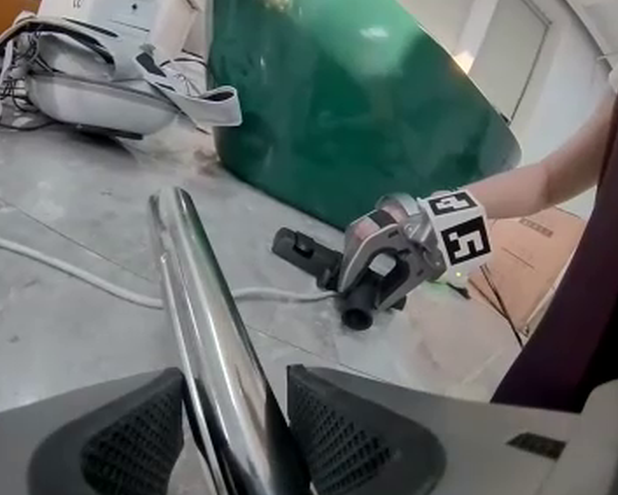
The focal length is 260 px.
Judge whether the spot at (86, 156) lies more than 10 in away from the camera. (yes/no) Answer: yes
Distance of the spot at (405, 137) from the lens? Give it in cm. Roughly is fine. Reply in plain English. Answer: The spot at (405, 137) lies at roughly 67 cm from the camera.
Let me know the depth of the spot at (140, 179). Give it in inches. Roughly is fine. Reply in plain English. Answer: The spot at (140, 179) is at a depth of 15 in.
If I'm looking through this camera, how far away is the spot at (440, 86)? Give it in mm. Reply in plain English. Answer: From where the picture was taken, the spot at (440, 86) is about 605 mm away.
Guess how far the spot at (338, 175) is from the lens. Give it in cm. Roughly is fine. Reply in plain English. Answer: The camera is separated from the spot at (338, 175) by 72 cm.
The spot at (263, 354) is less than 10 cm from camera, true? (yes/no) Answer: no
